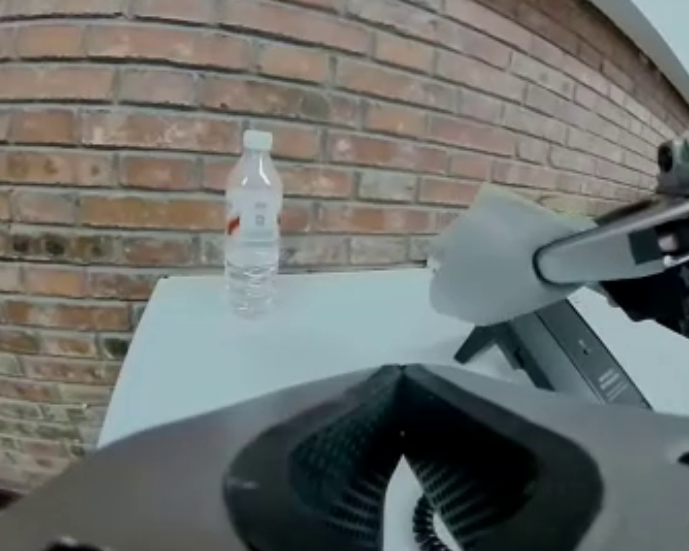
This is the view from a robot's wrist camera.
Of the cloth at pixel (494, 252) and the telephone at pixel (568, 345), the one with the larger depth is the telephone.
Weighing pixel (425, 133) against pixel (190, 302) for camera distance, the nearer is pixel (190, 302).
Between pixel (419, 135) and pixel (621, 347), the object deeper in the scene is pixel (419, 135).
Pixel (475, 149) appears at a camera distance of 21 inches.
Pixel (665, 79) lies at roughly 26 inches from the camera.
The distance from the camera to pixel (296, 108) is 17 inches.
